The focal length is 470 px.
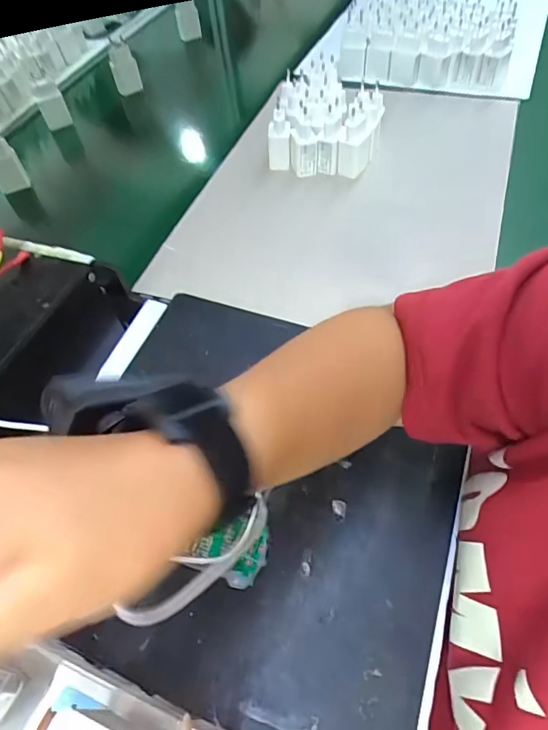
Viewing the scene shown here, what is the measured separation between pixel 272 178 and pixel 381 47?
0.961 ft

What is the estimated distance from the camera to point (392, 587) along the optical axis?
30.4 centimetres

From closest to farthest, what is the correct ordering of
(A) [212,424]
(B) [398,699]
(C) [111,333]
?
1. (A) [212,424]
2. (B) [398,699]
3. (C) [111,333]

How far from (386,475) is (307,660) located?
131 millimetres

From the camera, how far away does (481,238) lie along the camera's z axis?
0.880 m

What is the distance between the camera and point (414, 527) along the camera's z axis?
12.76 inches

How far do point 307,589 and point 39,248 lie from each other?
397 mm

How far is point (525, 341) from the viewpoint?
0.699 feet

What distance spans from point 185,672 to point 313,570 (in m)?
0.098

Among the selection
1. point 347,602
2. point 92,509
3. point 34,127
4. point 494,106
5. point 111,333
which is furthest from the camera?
point 34,127

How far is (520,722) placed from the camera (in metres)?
0.202

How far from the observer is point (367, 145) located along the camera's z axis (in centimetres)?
56.6

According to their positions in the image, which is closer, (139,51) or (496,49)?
(496,49)

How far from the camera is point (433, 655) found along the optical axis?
0.926ft

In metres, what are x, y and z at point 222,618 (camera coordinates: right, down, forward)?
(-0.033, 0.163, 0.301)

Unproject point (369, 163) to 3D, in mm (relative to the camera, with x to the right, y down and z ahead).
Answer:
(125, -265, 613)

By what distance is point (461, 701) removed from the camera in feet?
0.787

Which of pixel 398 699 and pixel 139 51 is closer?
pixel 398 699

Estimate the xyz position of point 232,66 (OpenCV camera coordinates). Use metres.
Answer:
(-0.130, -0.939, 1.474)

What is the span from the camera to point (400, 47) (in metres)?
0.634

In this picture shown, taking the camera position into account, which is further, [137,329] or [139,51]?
[139,51]

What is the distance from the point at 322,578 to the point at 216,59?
5.424 feet

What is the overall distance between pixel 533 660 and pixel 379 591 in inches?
4.42
